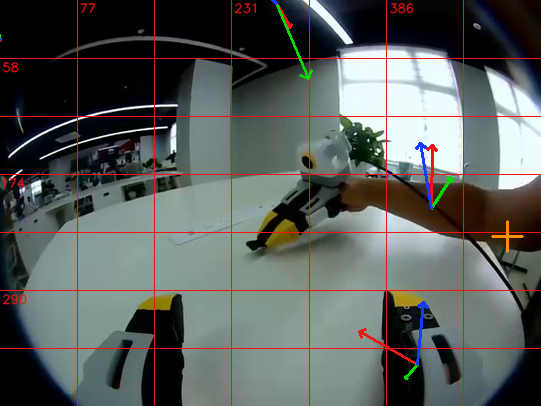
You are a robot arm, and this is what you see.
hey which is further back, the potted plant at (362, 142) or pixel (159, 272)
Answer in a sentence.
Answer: Of the potted plant at (362, 142) and pixel (159, 272), the one farther from the camera is the potted plant at (362, 142).
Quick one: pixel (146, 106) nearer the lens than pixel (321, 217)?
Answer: No.
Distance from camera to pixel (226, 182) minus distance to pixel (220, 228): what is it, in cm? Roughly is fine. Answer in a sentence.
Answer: The front-to-back separation from pixel (220, 228) back to pixel (226, 182) is 57 cm.
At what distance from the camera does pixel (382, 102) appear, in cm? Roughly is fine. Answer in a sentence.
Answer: Pixel (382, 102) lies at roughly 174 cm from the camera.
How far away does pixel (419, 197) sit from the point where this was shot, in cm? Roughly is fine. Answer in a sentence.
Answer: The camera sees pixel (419, 197) at a depth of 21 cm.
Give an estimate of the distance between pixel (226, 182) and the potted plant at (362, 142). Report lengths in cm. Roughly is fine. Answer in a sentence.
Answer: Going straight from pixel (226, 182) to the potted plant at (362, 142) covers 74 cm.
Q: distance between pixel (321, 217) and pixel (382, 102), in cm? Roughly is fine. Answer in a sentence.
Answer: Pixel (382, 102) lies at a distance from pixel (321, 217) of about 245 cm.
